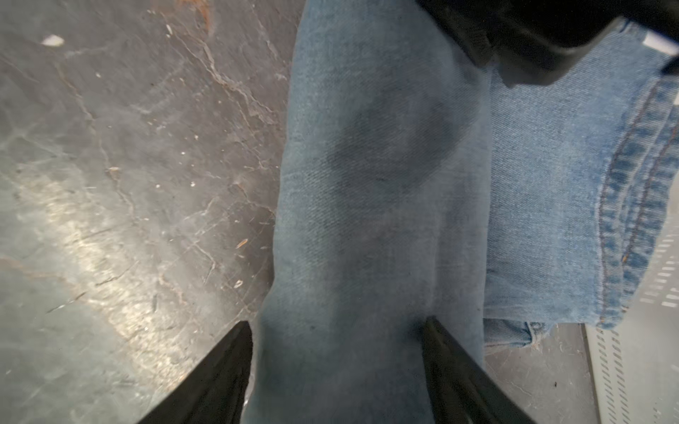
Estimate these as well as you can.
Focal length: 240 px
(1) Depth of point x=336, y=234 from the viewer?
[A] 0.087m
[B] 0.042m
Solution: [A] 0.087m
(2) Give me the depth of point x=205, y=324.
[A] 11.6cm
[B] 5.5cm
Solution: [A] 11.6cm
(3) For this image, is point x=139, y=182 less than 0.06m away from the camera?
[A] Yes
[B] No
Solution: [B] No
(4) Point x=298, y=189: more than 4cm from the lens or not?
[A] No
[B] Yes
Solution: [B] Yes
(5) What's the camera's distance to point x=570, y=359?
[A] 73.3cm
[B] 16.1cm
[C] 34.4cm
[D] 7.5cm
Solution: [B] 16.1cm
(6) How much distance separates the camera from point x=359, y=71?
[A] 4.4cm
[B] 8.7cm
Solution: [B] 8.7cm
